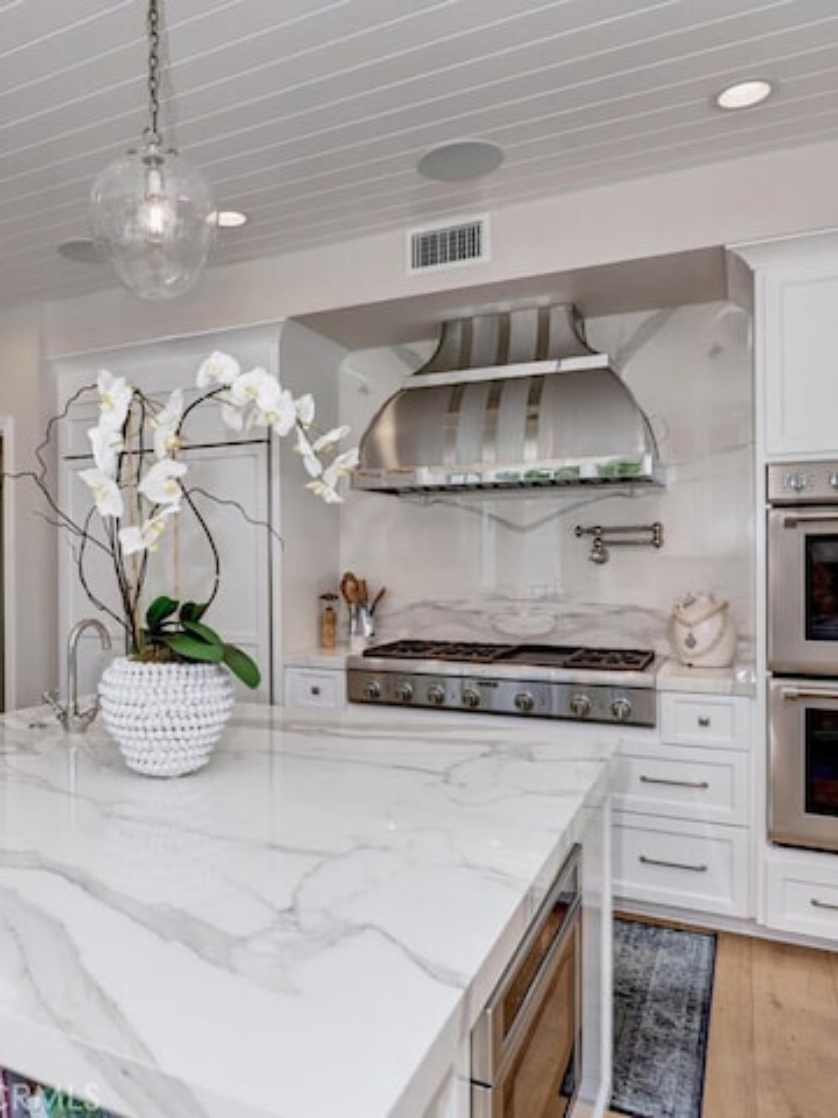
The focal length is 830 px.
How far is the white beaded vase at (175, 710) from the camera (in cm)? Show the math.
Endpoints: (97, 700), (235, 700)
Actual size ≈ 24.1 cm
Size in the image = 235 - 97 = 138 px
Distance = focal length · actual size / size in the image = 830 · 24.1 / 138 = 144.9 cm
